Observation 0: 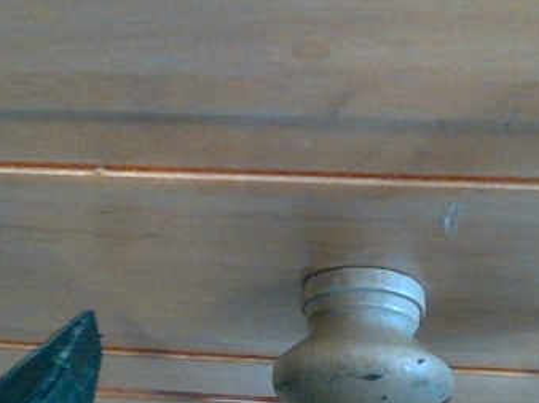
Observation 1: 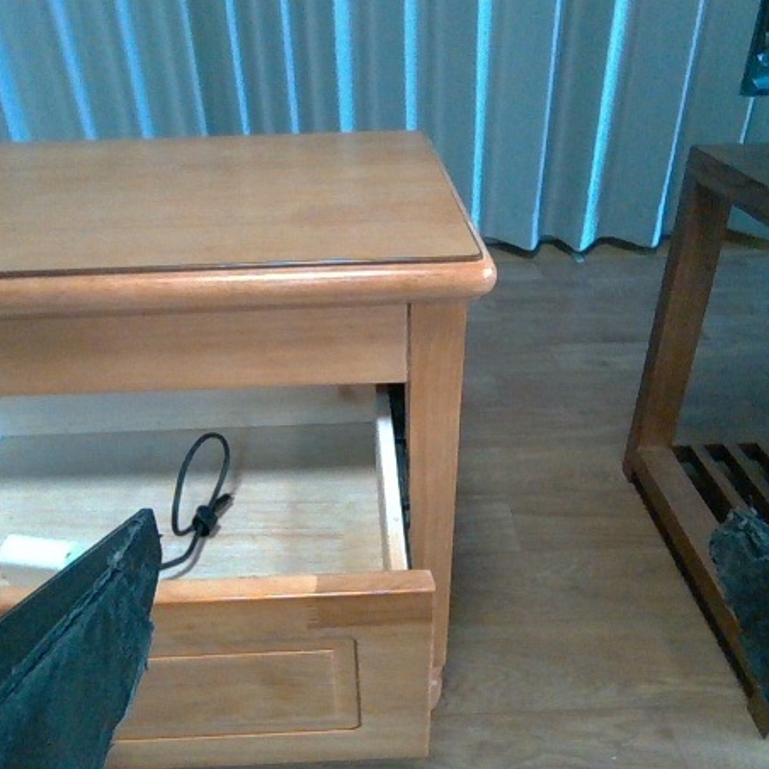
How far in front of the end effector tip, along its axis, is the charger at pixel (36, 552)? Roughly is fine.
244mm.

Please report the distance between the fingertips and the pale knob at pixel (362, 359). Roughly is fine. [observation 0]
20mm.

